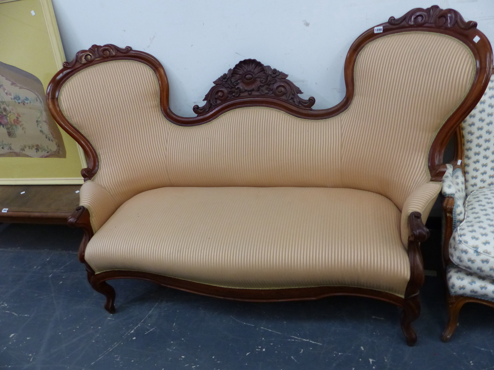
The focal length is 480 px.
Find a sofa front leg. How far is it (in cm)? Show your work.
Pixel: (415, 276)
Edges: (409, 345), (419, 212)
Size in the image = sqrt((419 - 409)^2 + (345 - 212)^2) = 133 px
True size: about 49.7 cm
Distance from the camera = focal length * true size / size in the image = 480 * 49.7 / 133 = 179.4 cm
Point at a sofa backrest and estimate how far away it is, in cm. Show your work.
Pixel: (271, 135)
Edges: (91, 141), (455, 108)
Size in the image = sqrt((455 - 91)^2 + (141 - 108)^2) = 365 px
True size: about 173.2 cm
Distance from the camera = focal length * true size / size in the image = 480 * 173.2 / 365 = 227.8 cm
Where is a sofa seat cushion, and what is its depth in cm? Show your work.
Pixel: (258, 238)
Edges: (95, 234), (401, 243)
Size in the image = sqrt((401 - 95)^2 + (243 - 234)^2) = 306 px
True size: about 127.3 cm
Distance from the camera = focal length * true size / size in the image = 480 * 127.3 / 306 = 199.7 cm
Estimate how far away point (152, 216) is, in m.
2.156
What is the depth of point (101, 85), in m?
2.351
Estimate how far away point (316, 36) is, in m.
2.250
